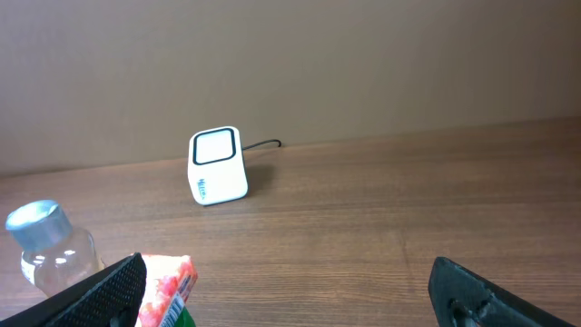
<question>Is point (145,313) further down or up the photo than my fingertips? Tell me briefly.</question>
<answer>Point (145,313) is further down in the photo.</answer>
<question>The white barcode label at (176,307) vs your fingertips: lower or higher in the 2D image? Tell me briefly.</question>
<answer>In the 2D image, the white barcode label at (176,307) appears lower than the fingertips.</answer>
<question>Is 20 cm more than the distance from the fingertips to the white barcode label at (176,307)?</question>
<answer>yes</answer>
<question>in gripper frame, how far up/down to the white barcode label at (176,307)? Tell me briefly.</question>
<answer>Shift 9.5 cm down.</answer>
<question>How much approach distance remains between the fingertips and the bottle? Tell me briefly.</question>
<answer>About 8.7 cm.</answer>
